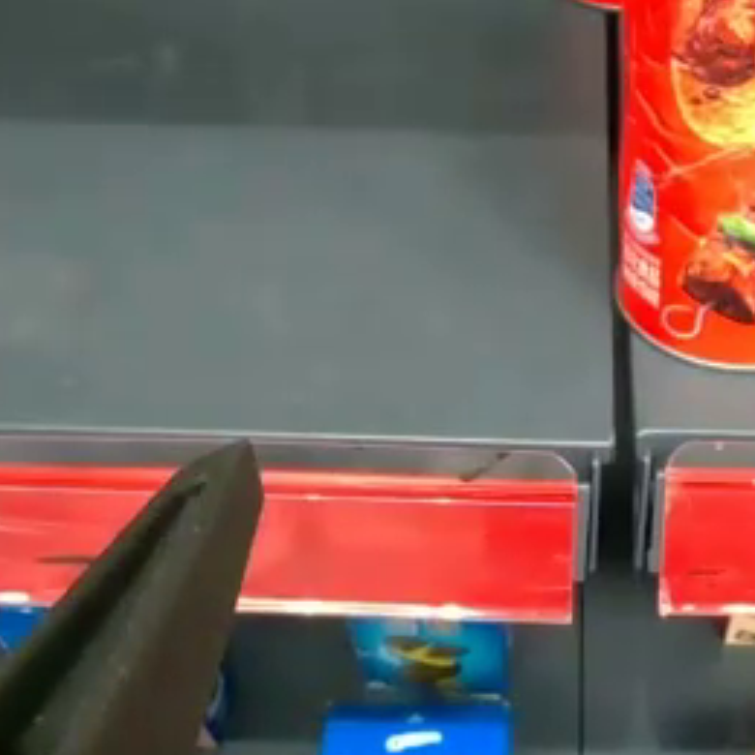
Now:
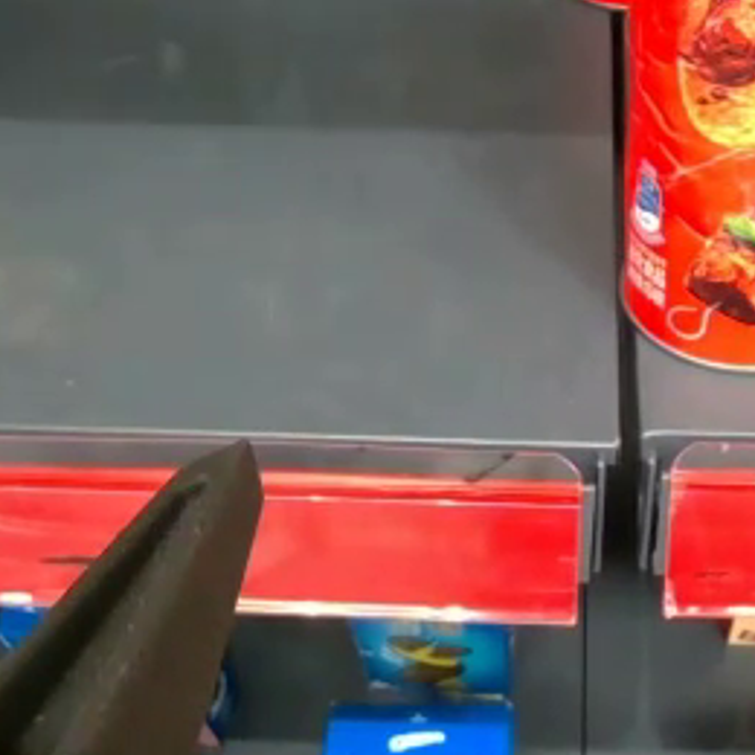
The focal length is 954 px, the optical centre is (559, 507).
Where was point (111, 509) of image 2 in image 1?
[110, 509]
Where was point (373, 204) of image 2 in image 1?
[368, 204]
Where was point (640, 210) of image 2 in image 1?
[634, 210]
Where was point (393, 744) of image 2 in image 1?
[390, 745]
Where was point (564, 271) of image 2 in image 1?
[560, 271]
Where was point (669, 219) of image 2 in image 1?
[663, 218]
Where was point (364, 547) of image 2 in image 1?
[360, 546]
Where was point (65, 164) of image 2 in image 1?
[61, 164]
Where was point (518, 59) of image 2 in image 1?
[513, 60]
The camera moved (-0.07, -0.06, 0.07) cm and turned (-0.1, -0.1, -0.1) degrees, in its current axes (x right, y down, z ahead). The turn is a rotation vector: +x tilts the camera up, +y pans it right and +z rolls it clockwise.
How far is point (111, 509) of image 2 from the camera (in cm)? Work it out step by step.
Match in image 1: (110, 509)
Lens distortion: small
Without the rotation = (110, 509) rotated by (0.1, 0.1, 0.1) degrees = (112, 507)
Parallax in y = 507 − 509 = -2 px, too small to triangulate
Estimated depth ≈ 23.4 cm
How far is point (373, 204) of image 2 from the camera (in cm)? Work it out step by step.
Match in image 1: (368, 204)
Lens distortion: small
Without the rotation = (368, 204) rotated by (0.1, 0.1, 0.1) degrees = (370, 202)
Parallax in x = 370 − 373 = -3 px, too small to triangulate
Estimated depth ≈ 29.0 cm
